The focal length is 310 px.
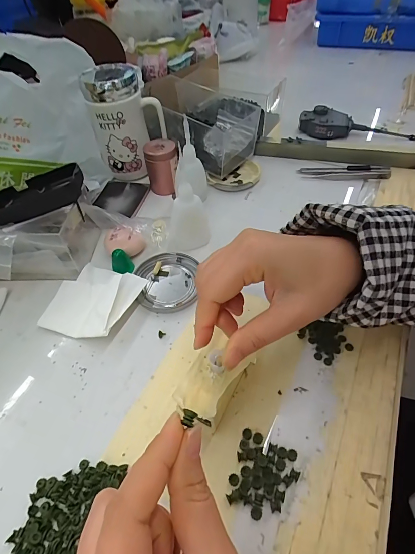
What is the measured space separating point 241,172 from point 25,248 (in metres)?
0.323

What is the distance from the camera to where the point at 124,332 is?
313mm

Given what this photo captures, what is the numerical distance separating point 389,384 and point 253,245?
18.2 centimetres

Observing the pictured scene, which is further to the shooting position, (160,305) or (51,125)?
(51,125)

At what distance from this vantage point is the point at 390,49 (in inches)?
33.27

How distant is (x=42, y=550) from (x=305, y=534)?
0.572 ft

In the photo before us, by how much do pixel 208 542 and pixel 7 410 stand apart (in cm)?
22.6

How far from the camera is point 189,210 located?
35.1cm

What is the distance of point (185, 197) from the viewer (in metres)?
0.340

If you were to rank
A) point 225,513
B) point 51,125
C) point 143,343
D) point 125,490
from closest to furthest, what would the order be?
point 125,490 < point 225,513 < point 143,343 < point 51,125

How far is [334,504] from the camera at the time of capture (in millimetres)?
217

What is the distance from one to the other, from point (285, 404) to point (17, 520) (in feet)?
0.693

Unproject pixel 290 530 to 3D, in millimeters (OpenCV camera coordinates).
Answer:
(56, 169, 208)

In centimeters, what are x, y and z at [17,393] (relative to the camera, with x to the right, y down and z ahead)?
(-17.0, 10.4, 27.9)

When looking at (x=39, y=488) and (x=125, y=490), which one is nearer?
(x=125, y=490)

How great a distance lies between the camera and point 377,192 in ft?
1.415

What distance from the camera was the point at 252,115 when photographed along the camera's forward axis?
1.529 ft

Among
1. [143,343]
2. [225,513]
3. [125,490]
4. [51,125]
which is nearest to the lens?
[125,490]

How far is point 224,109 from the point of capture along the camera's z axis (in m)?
0.482

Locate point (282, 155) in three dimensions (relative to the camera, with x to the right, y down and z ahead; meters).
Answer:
(0.122, -0.197, 0.510)

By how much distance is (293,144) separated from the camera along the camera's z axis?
0.491 meters

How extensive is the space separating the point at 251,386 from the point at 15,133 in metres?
0.449

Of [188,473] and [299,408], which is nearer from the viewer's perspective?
[188,473]
